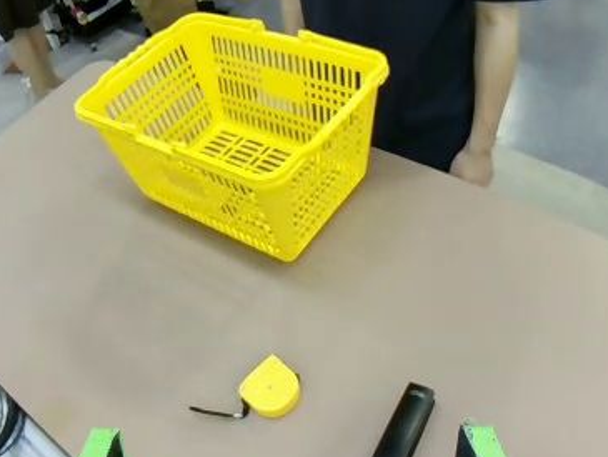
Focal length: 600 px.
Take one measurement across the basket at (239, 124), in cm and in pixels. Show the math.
Real size ≈ 27.7 cm
Edges: (185, 214), (271, 32)
Apparent size = √((271 - 185)² + (214 - 32)²) = 201 px
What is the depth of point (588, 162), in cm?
205.1
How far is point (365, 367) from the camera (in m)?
0.663
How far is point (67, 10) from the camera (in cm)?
300.0
